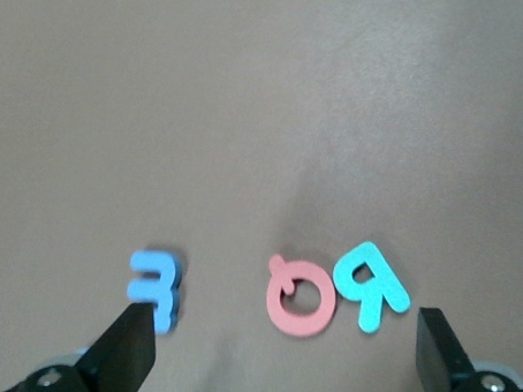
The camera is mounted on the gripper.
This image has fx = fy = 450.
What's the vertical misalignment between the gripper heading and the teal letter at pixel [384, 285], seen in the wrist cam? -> To line the gripper up with the teal letter at pixel [384, 285] in its own frame, it must move 0.4 centimetres up.
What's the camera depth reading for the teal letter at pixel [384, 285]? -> From the lens, the teal letter at pixel [384, 285] is about 19.7 centimetres away.
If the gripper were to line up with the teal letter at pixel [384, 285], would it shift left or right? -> Measured against the claw, the teal letter at pixel [384, 285] lies right.
